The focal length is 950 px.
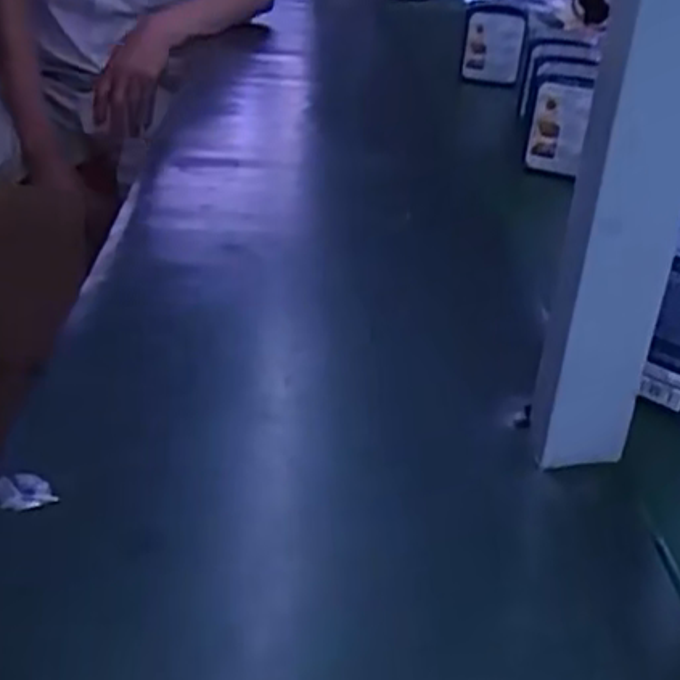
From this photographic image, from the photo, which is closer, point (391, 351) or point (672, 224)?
point (672, 224)

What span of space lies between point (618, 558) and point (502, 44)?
1041 millimetres

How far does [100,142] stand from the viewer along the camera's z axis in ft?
5.886

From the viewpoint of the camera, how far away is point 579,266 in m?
0.442

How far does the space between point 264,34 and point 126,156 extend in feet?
1.116

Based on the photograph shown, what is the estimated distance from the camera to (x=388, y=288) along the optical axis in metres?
0.820

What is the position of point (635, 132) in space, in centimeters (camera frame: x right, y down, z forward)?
(12.4, -8.7, 40.5)

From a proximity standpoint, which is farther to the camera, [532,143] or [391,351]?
[532,143]

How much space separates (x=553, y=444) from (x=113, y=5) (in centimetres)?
164.5

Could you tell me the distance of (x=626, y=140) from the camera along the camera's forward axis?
40.1 cm

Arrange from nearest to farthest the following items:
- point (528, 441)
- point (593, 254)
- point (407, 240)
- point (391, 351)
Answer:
point (593, 254) → point (528, 441) → point (391, 351) → point (407, 240)

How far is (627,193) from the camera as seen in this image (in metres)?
0.417

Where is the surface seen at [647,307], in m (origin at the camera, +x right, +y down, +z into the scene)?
(0.144, -0.015, 0.447)

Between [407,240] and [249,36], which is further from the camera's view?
[249,36]

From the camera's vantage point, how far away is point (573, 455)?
47.0cm

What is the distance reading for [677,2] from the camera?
1.231 ft

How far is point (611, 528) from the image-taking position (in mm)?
470

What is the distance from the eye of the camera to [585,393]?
0.463 metres

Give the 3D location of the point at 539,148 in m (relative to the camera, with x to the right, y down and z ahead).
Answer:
(0.199, -0.190, 0.961)

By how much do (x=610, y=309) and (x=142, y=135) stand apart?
1365 mm

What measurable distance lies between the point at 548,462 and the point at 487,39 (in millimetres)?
992

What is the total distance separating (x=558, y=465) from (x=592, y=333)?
70 millimetres

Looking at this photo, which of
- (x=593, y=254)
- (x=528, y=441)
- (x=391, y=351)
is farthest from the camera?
(x=391, y=351)
